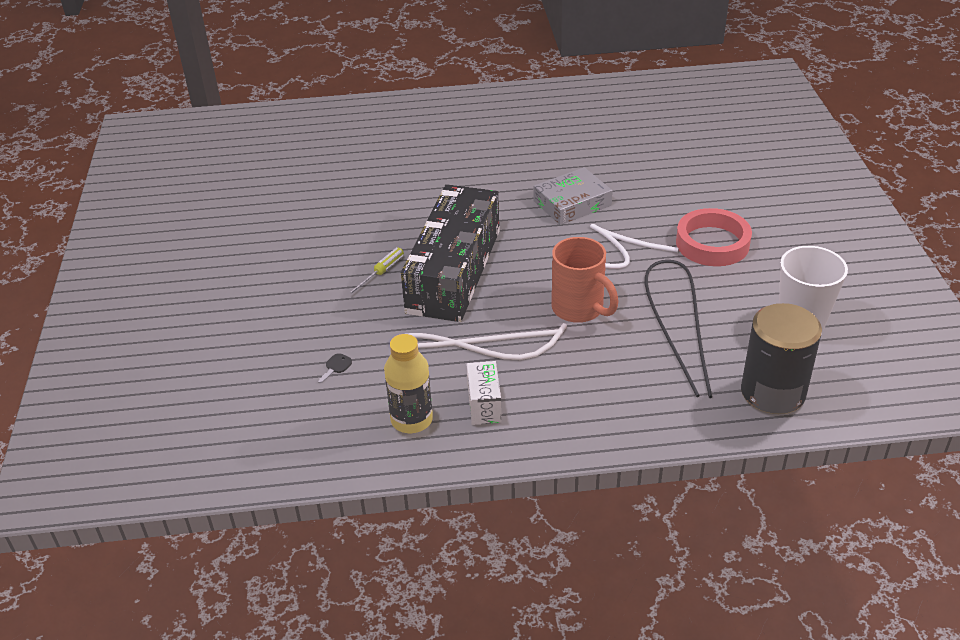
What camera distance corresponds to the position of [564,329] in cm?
134.3

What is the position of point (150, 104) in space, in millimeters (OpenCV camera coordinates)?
(-1055, -690, 3454)

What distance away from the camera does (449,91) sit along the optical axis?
70.91 inches

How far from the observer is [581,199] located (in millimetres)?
1509

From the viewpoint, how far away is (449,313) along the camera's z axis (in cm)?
135.9

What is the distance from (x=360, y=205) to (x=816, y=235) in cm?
64.1

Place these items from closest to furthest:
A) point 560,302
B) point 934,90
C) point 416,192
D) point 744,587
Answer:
point 560,302, point 416,192, point 744,587, point 934,90

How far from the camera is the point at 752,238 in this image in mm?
1476

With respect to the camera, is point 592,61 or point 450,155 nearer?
point 450,155

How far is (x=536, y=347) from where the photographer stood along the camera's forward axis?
4.351 feet

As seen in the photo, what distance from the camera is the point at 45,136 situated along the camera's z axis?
3.328 meters

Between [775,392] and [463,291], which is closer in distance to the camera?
[775,392]

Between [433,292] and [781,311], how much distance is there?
41.9 centimetres

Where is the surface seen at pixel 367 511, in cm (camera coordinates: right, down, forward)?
(-12.2, 20.8, 117.4)

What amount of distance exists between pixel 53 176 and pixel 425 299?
2.191m

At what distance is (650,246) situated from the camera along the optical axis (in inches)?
57.59

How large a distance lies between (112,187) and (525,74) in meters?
2.118

